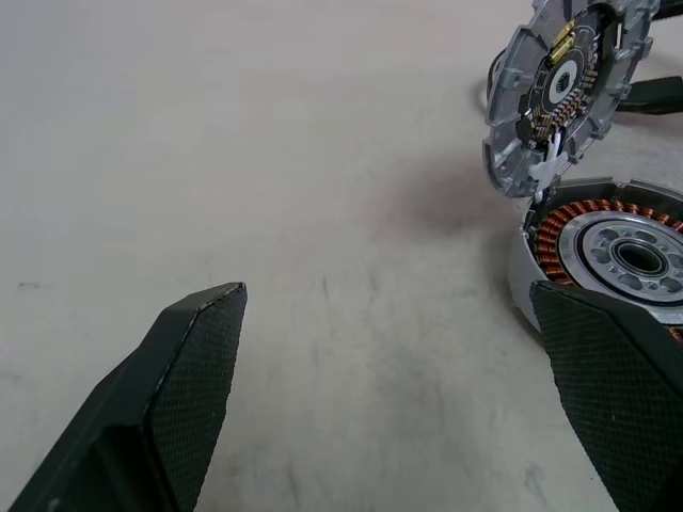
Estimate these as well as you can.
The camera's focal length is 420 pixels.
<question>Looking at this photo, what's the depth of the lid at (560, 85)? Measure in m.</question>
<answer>It's about 0.155 metres away.</answer>
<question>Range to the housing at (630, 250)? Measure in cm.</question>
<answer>Looks like 16.9 centimetres.</answer>
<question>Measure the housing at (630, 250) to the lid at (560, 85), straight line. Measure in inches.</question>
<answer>approx 2.8 inches</answer>
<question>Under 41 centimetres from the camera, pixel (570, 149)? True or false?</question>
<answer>True</answer>
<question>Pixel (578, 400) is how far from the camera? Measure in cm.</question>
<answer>Pixel (578, 400) sits about 8.3 centimetres away.</answer>
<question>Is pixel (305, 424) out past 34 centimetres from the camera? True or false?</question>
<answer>False</answer>
